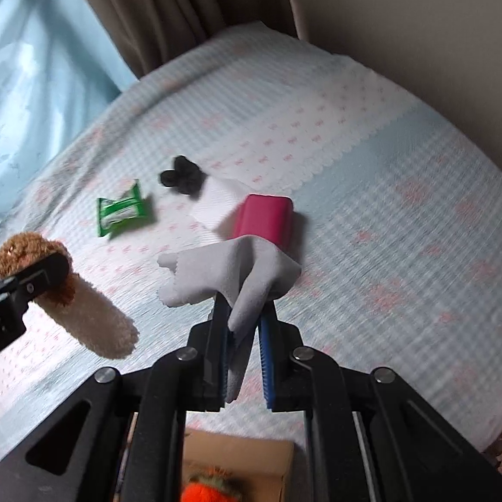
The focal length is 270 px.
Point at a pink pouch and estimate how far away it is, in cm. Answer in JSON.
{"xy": [263, 216], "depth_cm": 33.4}
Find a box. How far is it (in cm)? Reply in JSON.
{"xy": [201, 448], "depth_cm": 22.2}
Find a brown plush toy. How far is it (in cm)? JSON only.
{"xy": [76, 306], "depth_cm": 13.9}
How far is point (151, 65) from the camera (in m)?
0.61
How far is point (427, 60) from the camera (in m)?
0.38
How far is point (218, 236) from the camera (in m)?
0.38
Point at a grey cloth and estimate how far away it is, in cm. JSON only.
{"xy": [246, 268], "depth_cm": 12.5}
